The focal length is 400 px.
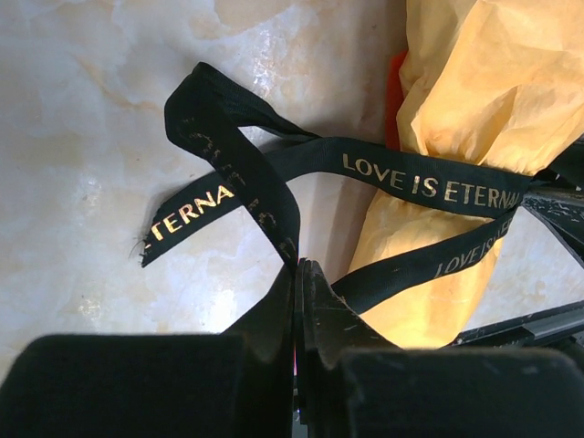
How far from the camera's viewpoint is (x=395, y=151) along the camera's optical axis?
0.622 ft

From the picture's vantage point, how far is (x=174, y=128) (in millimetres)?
153

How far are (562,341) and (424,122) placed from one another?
0.525 metres

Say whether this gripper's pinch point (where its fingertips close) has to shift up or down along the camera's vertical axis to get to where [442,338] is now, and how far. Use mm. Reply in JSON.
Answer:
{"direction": "down", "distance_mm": 62}

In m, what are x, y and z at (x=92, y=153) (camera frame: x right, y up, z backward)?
(-0.082, 0.027, -0.163)

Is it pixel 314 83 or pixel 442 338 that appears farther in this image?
pixel 442 338

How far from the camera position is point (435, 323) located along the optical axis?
252mm

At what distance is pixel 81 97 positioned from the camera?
0.498ft

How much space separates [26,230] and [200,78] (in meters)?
0.096

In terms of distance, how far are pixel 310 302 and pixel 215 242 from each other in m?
0.119

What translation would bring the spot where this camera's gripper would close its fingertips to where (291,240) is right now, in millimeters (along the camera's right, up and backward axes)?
(-4, 12, 19)

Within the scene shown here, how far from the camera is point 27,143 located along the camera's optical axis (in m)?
0.151

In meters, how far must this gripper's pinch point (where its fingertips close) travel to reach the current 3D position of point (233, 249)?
0.079

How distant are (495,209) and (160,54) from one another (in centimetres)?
17.3

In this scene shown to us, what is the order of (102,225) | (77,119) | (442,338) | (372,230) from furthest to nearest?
(442,338), (372,230), (102,225), (77,119)

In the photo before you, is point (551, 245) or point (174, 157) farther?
point (551, 245)

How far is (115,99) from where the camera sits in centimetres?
15.7

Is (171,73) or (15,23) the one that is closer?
(15,23)

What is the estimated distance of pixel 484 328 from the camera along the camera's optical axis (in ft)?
1.387

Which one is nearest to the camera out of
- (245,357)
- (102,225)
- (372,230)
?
(245,357)

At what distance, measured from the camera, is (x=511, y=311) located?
17.07 inches

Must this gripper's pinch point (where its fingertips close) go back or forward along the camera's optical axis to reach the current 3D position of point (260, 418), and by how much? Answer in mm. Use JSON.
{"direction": "back", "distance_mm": 108}

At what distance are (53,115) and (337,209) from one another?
5.98 inches

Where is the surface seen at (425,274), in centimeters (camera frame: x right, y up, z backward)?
(6.1, -2.5, -17.7)

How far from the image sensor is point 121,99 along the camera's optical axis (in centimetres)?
15.9

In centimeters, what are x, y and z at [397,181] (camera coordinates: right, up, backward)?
(5.2, 1.9, -19.5)

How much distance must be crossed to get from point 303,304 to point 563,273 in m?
0.471
